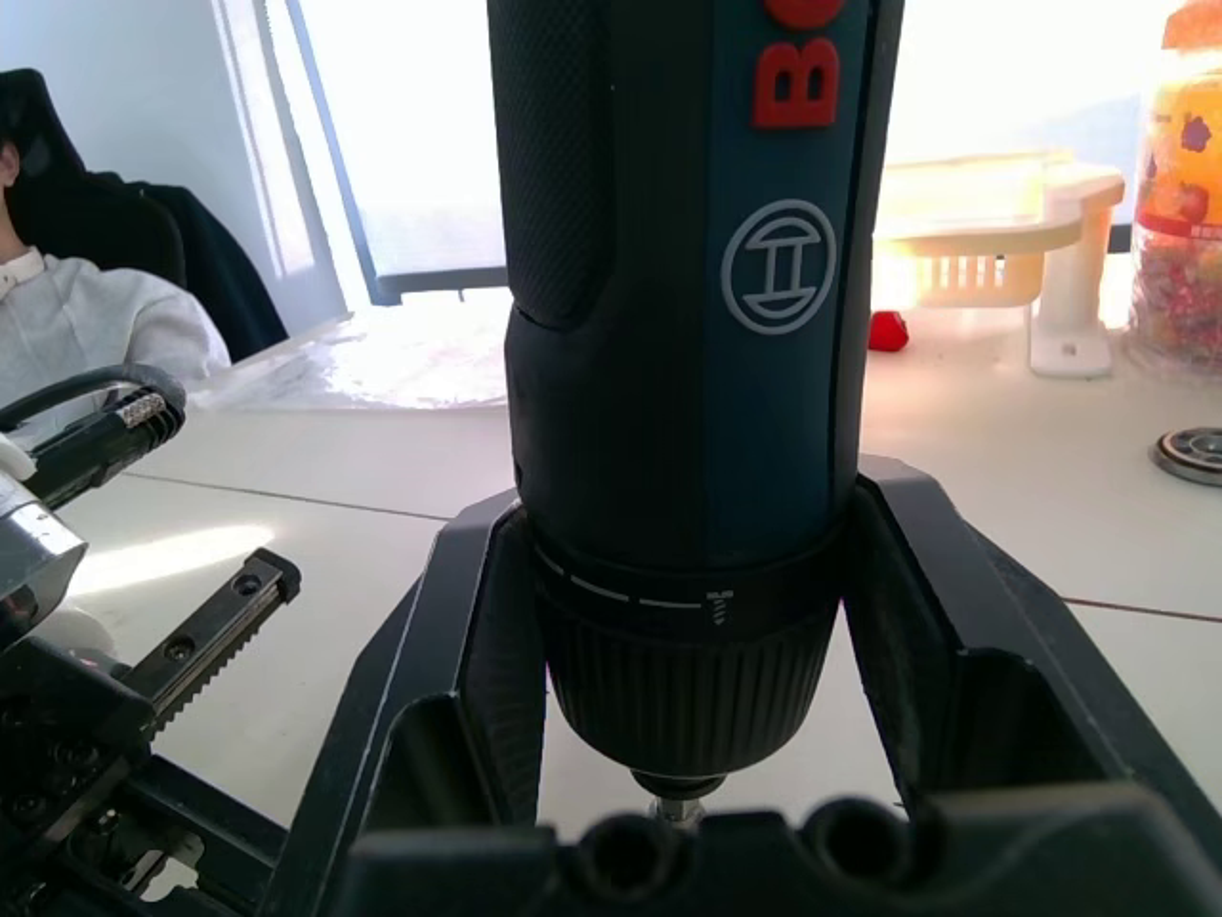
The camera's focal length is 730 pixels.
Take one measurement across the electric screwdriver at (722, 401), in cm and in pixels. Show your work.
True size ≈ 3.7 cm
Endpoints: (510, 401), (860, 401)
Size in pixels = 860 - 510 = 350 px
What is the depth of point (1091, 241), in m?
0.413
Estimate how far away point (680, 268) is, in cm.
6.4
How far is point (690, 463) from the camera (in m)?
0.070
